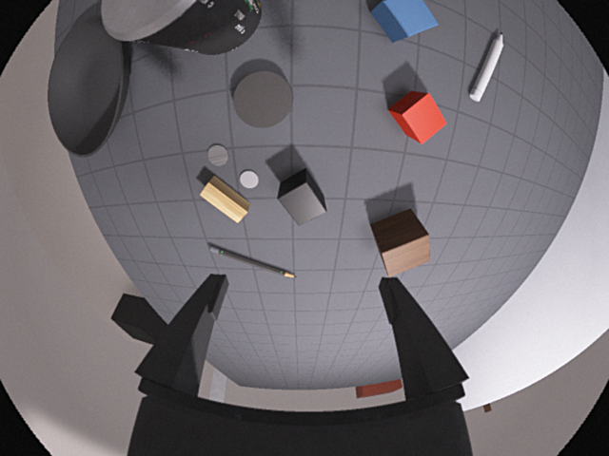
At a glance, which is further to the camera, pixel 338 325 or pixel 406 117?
pixel 338 325

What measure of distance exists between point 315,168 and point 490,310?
741mm

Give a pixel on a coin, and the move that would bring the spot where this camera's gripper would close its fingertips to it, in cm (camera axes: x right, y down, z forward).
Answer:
(249,179), offset (-5.6, -7.8, 10.5)

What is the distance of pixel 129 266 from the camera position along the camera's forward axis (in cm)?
30.0

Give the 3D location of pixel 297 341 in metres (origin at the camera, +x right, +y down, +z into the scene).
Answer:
(-0.017, 0.274, 0.460)

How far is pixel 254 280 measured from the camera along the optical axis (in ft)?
1.019

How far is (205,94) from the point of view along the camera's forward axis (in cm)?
15.4

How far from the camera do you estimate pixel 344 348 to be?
501mm

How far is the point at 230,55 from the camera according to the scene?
13.4 cm

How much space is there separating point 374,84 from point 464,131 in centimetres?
12.0

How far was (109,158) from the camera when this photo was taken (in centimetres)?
17.7

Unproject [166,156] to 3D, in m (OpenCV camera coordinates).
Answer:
(-0.150, -0.078, 0.187)

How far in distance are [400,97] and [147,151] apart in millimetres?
269

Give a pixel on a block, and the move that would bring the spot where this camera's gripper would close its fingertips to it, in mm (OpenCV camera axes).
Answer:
(302, 197), offset (-2, -55, 83)

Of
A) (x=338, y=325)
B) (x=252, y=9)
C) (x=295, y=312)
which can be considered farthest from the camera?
(x=338, y=325)

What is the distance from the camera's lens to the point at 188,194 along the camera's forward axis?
0.218 m

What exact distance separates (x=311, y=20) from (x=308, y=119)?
0.314ft

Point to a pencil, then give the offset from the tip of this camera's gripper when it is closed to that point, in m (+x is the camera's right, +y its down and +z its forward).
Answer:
(249, 261), offset (-0.073, 0.018, 0.172)

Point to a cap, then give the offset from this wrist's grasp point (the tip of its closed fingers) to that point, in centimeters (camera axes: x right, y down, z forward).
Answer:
(263, 99), offset (-3.3, -13.3, 4.6)

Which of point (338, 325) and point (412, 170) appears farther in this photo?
point (338, 325)

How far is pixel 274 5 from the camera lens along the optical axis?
0.106m
